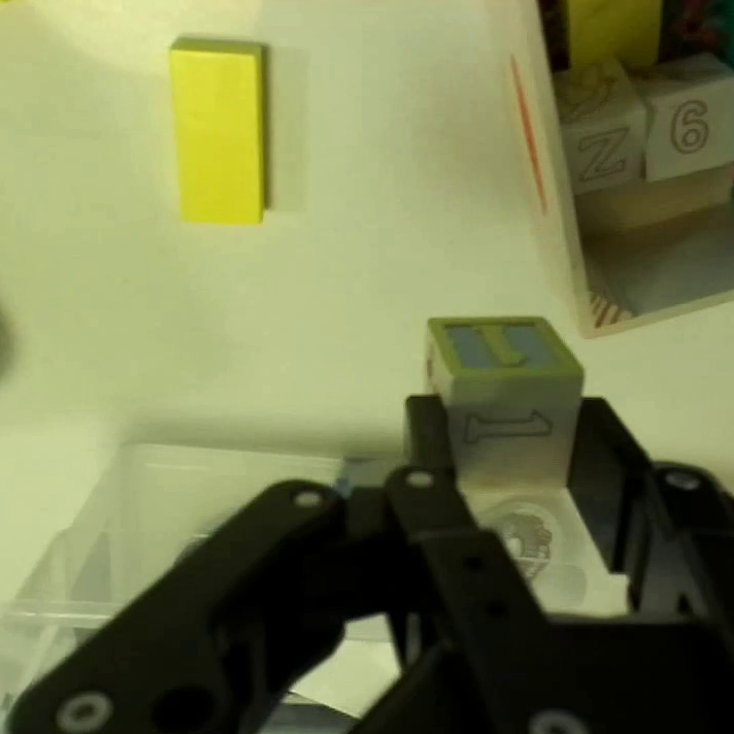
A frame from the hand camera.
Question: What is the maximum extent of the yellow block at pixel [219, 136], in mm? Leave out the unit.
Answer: 61

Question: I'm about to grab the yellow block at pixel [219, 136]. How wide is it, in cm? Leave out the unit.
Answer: 3.1

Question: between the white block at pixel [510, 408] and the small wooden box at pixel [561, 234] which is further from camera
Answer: small wooden box

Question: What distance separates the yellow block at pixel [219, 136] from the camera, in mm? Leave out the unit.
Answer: 259

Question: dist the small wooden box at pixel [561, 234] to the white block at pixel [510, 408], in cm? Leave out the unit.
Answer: 9.6

